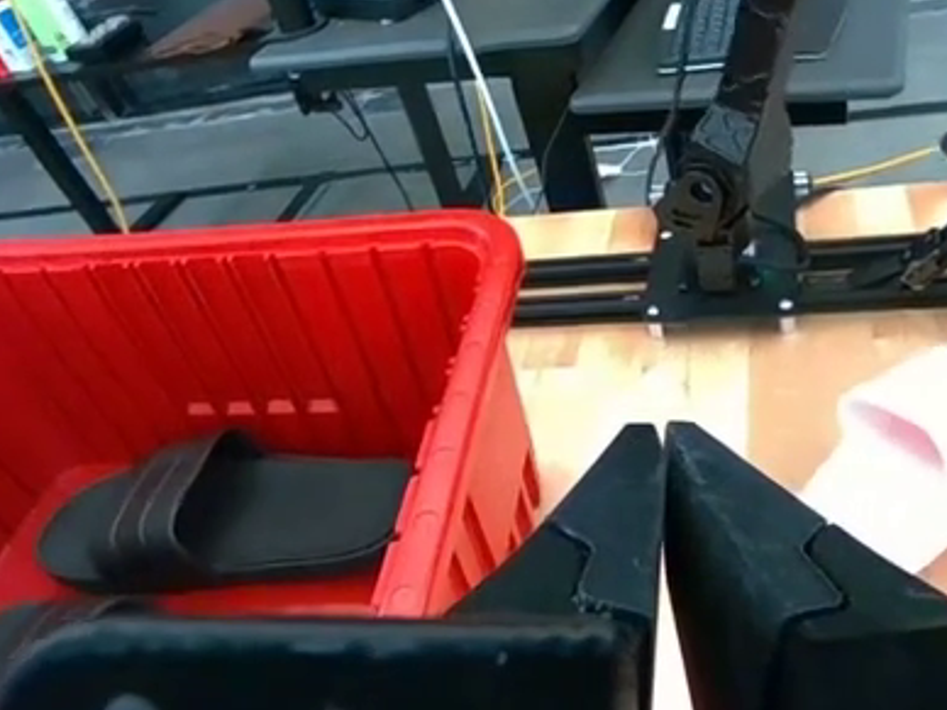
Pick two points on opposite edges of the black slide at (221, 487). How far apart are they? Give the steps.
Actual size ≈ 10.2 cm
Endpoints: (217, 434), (231, 585)
Size in pixels = √((231 − 217)² + (585 − 434)²) = 152 px
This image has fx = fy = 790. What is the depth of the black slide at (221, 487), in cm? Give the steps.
Distance from the camera = focal length × actual size / size in pixels = 790 × 10.2 / 152 = 53.0 cm
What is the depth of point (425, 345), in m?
0.513
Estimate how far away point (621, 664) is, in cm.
3.5
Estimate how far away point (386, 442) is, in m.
0.576
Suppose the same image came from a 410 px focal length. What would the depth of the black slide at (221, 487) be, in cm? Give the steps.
Distance from the camera = focal length × actual size / size in pixels = 410 × 10.2 / 152 = 27.5 cm
